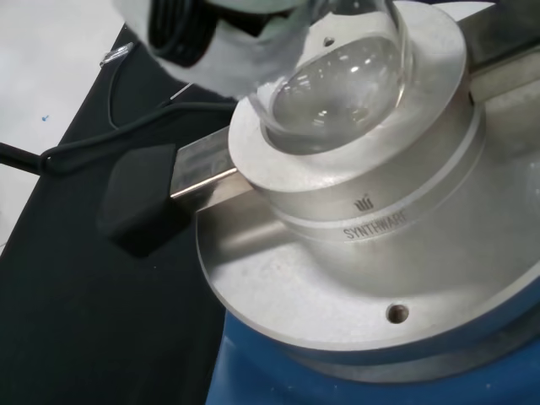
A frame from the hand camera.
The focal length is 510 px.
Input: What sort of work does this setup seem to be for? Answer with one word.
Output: Chemistry
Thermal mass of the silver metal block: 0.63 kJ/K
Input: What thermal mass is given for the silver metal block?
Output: 0.63 kJ/K
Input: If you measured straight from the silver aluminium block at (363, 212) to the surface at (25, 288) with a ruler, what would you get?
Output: 34.6 cm.
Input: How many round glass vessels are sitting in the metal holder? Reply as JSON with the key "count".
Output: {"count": 1}
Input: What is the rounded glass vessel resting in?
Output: A silver metal block
